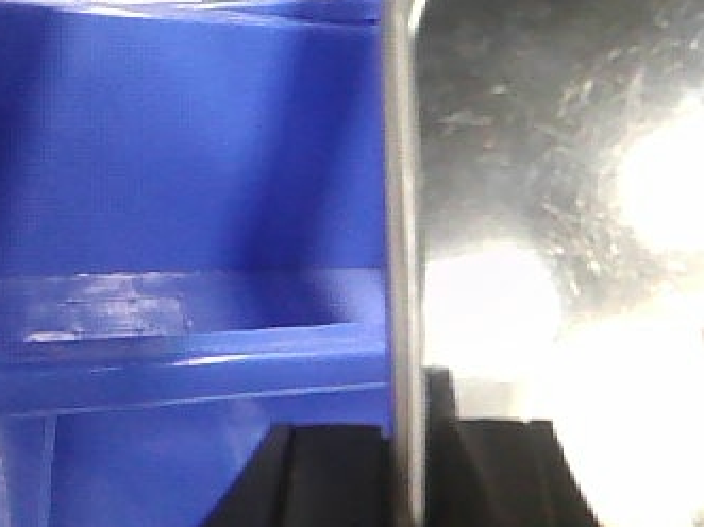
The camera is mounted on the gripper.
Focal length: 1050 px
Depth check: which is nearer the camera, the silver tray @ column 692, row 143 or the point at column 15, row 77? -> The silver tray @ column 692, row 143.
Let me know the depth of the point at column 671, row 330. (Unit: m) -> 0.175 m.
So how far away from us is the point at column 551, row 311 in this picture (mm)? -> 169 mm.
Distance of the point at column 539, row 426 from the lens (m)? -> 0.109 m.
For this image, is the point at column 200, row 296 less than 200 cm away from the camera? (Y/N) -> Y.
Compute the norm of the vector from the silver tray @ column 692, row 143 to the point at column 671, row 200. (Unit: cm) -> 1.0 cm.
